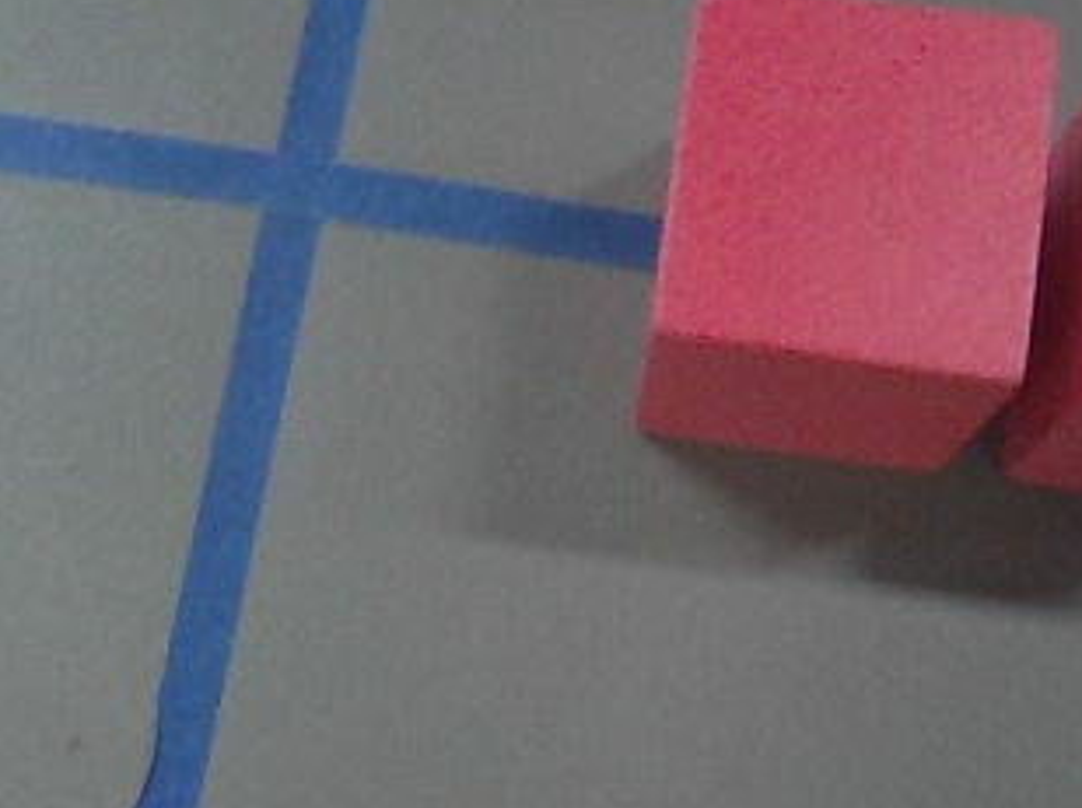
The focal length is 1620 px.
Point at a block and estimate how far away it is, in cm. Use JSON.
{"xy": [845, 264], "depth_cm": 21.3}
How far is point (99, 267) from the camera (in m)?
0.268
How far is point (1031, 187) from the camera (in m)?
0.214
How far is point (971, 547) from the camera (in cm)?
25.9
